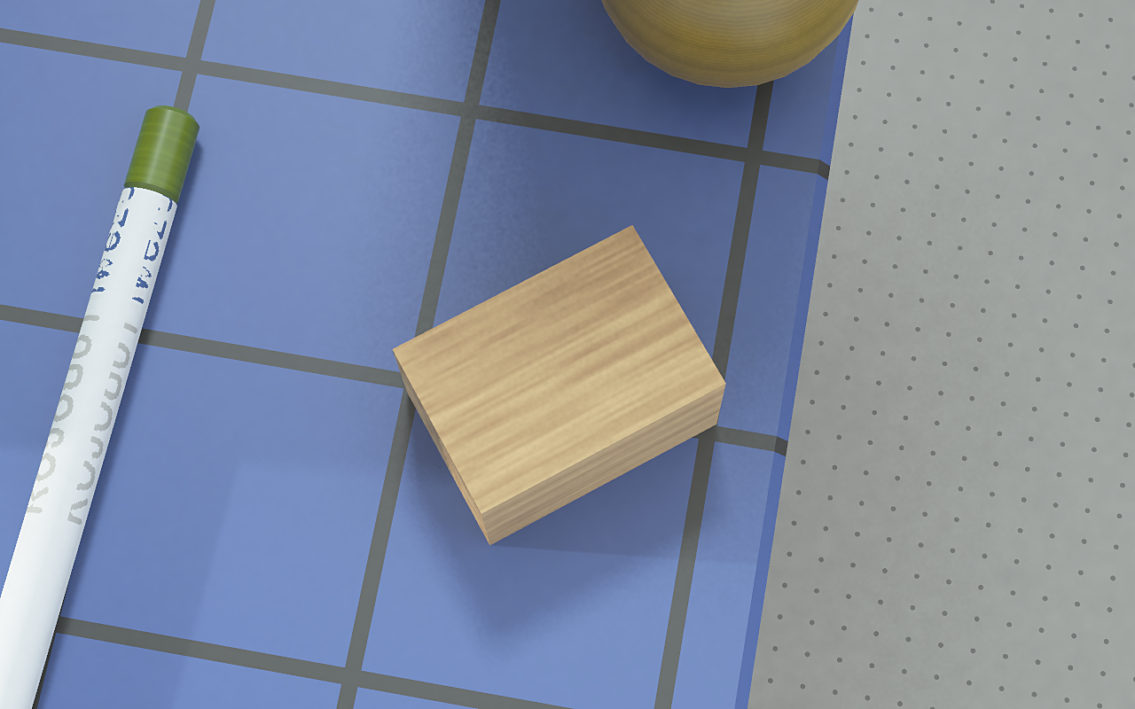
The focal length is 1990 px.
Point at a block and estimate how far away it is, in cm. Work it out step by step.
Position in the image: (561, 384)
Edges: (438, 448), (686, 316)
Apparent span = √((686 - 438)² + (448 - 316)²) = 281 px
True span ≈ 4.1 cm
Depth = focal length × true span / apparent span = 1990 × 4.1 / 281 = 29.0 cm
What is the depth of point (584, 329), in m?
0.287
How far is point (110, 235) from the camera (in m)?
0.309
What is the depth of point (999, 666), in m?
1.195
